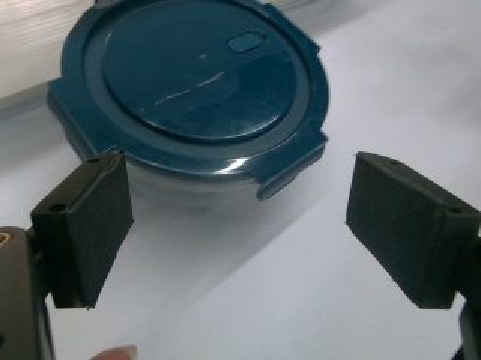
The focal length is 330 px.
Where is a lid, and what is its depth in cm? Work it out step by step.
Position in the image: (190, 87)
Edge pixels: (62, 55), (323, 115)
Span in the image = √((323 - 62)² + (115 - 55)²) = 268 px
Actual span ≈ 14.2 cm
Depth = focal length × actual span / span in the image = 330 × 14.2 / 268 = 17.5 cm
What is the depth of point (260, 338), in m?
0.182
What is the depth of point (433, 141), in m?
0.284
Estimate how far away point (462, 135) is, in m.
0.294
